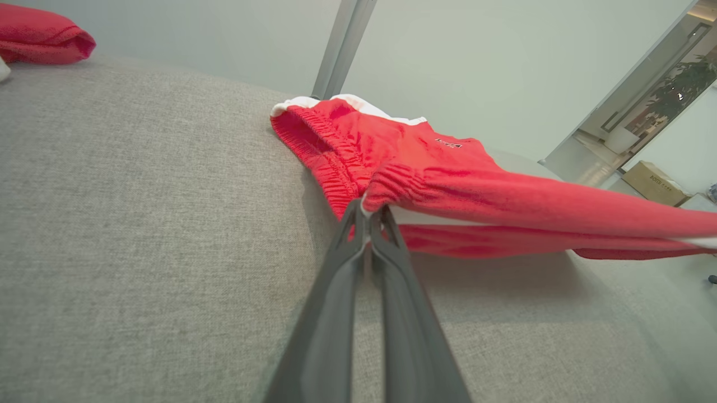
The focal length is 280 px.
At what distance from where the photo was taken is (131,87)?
0.206 m

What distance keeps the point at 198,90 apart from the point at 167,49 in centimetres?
37.7

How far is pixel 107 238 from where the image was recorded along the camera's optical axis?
11.9 centimetres

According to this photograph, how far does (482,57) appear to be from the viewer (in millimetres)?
727

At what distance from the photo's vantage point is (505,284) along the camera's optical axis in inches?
8.16

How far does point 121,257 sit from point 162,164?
0.065 meters

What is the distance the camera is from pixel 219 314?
11.6 centimetres

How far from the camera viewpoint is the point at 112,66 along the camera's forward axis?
217mm

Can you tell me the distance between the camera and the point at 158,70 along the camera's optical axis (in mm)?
243

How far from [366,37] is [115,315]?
65.3 centimetres

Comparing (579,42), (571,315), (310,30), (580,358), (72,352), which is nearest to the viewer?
(72,352)

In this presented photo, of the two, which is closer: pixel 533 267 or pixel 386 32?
pixel 533 267

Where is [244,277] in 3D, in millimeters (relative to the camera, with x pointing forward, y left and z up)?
(132, 55, -41)

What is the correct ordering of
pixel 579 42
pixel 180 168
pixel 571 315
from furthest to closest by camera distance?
pixel 579 42 → pixel 571 315 → pixel 180 168

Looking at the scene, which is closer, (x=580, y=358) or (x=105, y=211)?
(x=105, y=211)

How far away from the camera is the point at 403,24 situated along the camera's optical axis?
2.004 feet

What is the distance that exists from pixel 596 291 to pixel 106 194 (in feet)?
1.288

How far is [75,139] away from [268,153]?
110 millimetres

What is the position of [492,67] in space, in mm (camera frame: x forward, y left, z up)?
(759, -373, 351)

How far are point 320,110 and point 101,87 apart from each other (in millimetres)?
160

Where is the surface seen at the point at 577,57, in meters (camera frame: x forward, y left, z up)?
(0.820, -0.675, 0.418)

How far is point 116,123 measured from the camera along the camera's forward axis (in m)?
0.170

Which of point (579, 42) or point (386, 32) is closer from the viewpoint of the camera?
point (386, 32)
